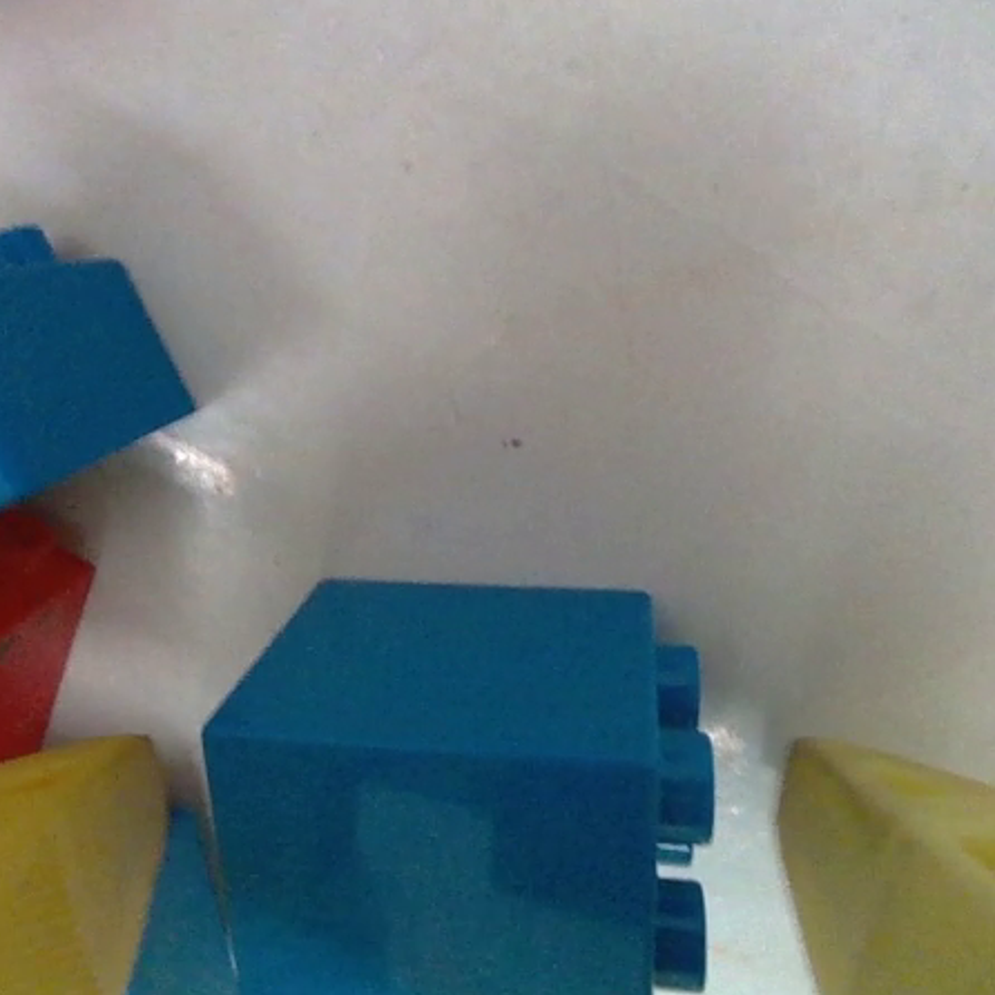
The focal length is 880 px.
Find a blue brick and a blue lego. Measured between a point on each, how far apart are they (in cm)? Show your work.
Blue brick: pixel (184, 960), depth ≈ 10.9 cm
Blue lego: pixel (456, 770), depth ≈ 7.1 cm
Offset across the image ≈ 5.1 cm
Depth offset = 10.9 - 7.1 = 3.8 cm
Distance = √(offset across the image² + depth offset²) = √(5.1² + 3.8²) = 6.4 cm
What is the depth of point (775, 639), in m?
0.095
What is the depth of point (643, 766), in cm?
6.8
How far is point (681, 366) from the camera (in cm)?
8.8
